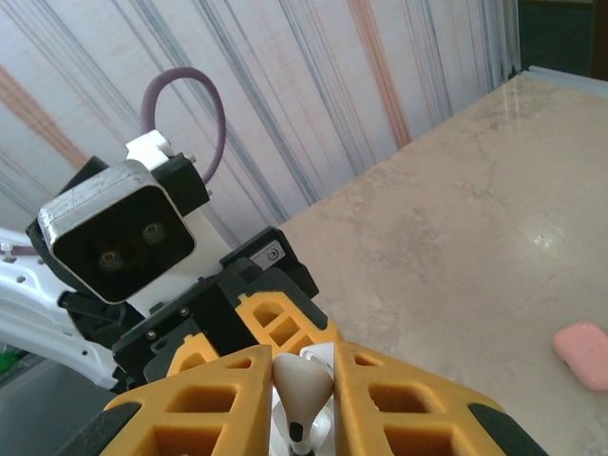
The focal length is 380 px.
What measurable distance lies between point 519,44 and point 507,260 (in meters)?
0.51

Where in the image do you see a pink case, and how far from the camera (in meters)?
[581, 353], 0.344 meters

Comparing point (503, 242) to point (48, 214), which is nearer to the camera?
point (48, 214)

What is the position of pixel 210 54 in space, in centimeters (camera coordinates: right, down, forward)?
(-14.4, -26.9, 58.6)

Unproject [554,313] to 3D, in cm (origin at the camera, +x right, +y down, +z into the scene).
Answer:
(27.0, 9.3, 39.7)

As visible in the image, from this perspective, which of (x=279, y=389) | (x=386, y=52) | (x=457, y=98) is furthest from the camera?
(x=457, y=98)

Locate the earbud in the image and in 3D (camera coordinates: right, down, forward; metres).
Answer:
(306,380), at (0.001, 0.038, 0.092)

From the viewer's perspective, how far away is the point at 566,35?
2192 millimetres

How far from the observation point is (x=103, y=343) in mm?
276

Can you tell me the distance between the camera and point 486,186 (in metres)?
0.56

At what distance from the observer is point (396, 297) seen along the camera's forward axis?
1.620ft

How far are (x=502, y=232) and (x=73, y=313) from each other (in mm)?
487

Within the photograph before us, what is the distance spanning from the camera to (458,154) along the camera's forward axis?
63.3cm

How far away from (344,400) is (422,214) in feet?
1.77

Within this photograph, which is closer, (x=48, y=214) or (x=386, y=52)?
(x=48, y=214)

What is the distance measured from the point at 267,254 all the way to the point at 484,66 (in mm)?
762

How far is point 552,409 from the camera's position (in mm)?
341

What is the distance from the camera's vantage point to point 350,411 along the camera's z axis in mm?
63

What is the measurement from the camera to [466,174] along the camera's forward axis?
592mm
